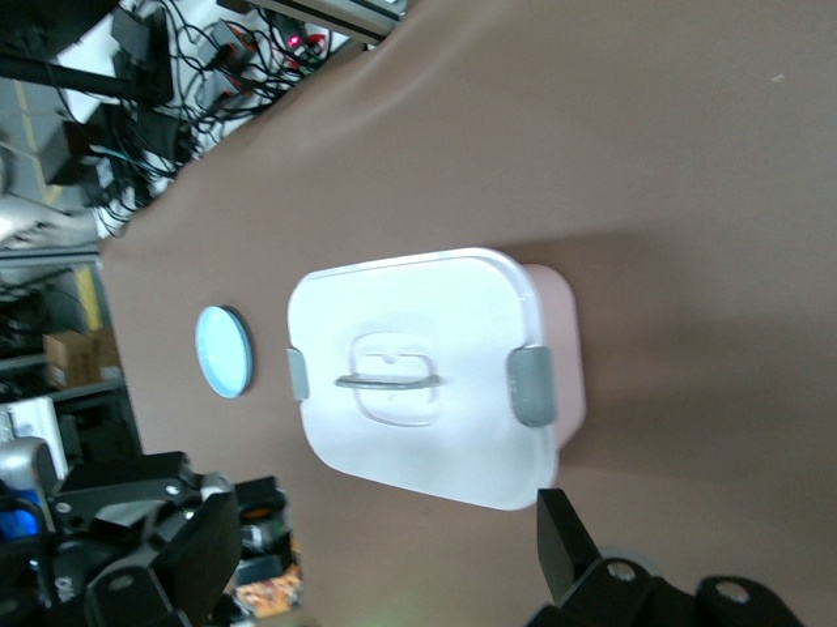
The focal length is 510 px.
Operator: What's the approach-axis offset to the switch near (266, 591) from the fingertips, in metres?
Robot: 0.120 m.
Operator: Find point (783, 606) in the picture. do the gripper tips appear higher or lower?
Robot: Higher.
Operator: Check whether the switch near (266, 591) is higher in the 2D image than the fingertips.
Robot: No.
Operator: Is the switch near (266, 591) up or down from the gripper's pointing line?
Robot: Down.
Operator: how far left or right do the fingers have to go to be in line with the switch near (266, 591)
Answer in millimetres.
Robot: 80 mm to the left.
